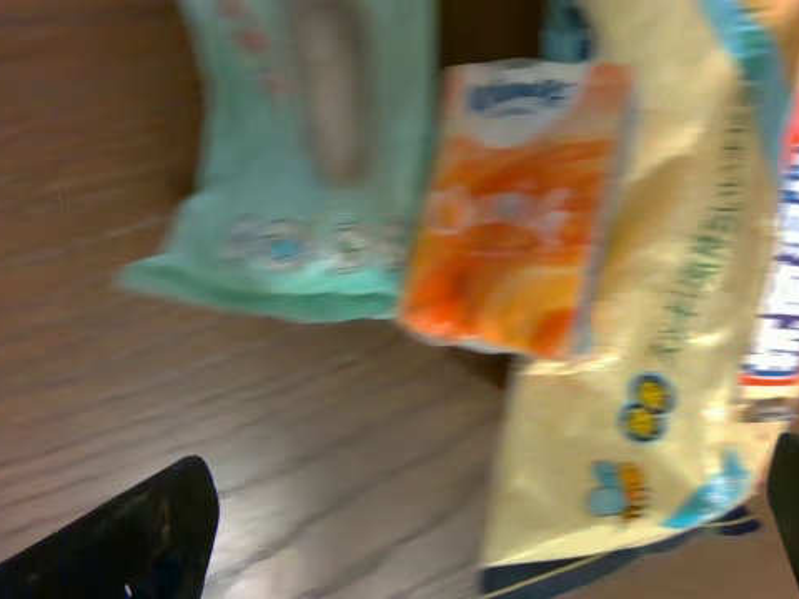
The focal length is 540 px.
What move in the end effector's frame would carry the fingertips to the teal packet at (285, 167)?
2 in left, 2 in up, 2 in forward.
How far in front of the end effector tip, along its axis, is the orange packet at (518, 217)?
2 in.
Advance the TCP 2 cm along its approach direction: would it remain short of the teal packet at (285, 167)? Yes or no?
Yes.
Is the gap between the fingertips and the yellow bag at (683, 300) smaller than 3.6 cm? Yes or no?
No.
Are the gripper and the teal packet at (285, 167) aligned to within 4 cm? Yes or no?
No.
